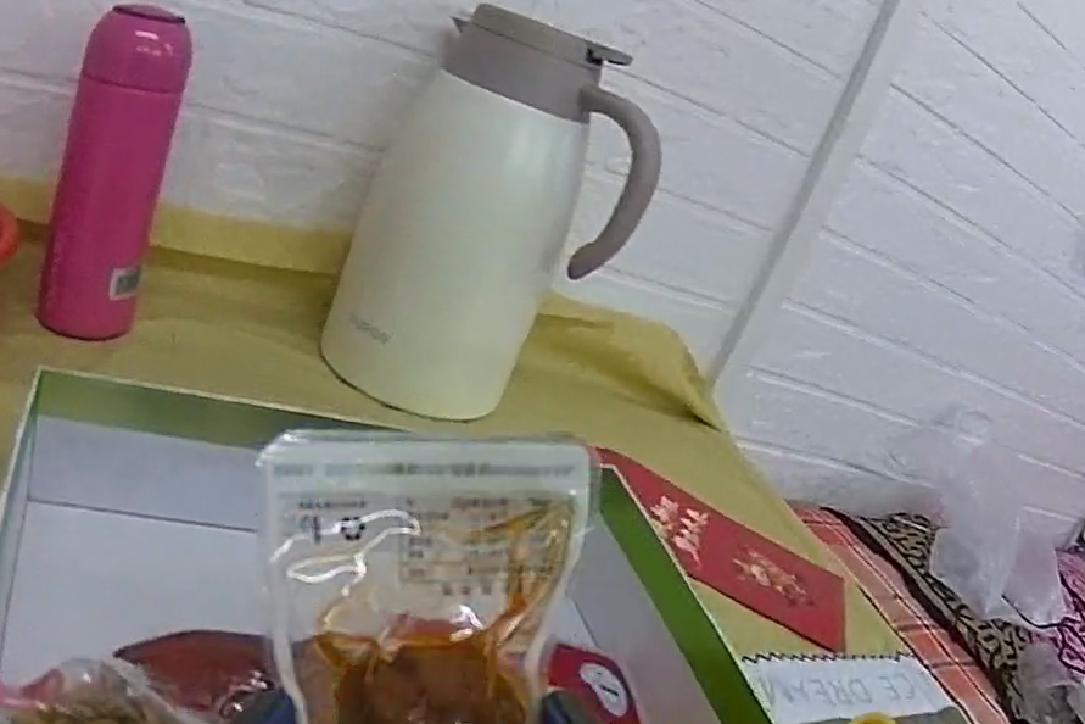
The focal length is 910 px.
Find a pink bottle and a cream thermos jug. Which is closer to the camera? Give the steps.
Pink bottle: pixel (122, 110), depth ≈ 44.5 cm
Cream thermos jug: pixel (474, 193), depth ≈ 51.4 cm
Depths: 44.5 < 51.4
Closer: pink bottle
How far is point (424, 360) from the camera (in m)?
0.565
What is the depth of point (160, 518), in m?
0.398
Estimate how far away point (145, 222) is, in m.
0.498
